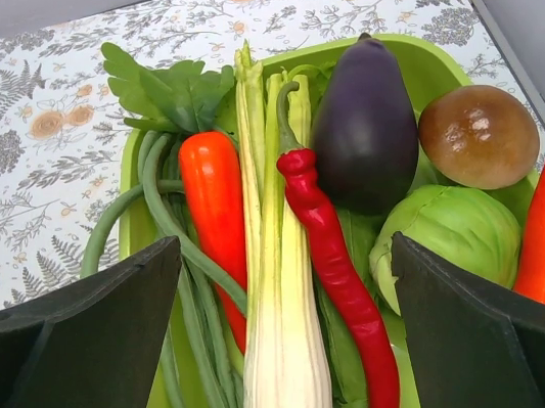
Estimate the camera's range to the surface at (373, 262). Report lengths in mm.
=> 258mm
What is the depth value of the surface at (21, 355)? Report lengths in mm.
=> 64mm
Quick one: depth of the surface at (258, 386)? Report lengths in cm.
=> 23.1cm
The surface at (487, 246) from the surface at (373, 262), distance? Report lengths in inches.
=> 2.7in
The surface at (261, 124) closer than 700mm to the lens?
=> Yes
